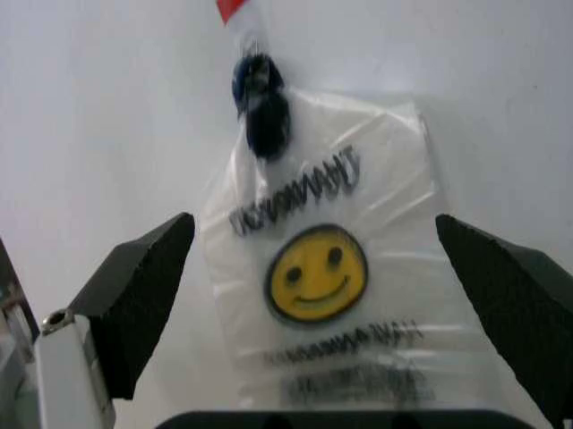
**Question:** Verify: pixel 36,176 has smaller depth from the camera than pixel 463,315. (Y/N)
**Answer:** N

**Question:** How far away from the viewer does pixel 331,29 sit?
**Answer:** 326 millimetres

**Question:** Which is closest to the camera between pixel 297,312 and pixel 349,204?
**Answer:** Pixel 349,204

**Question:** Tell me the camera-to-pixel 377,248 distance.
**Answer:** 341 millimetres

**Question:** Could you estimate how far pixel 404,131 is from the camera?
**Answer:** 304 millimetres

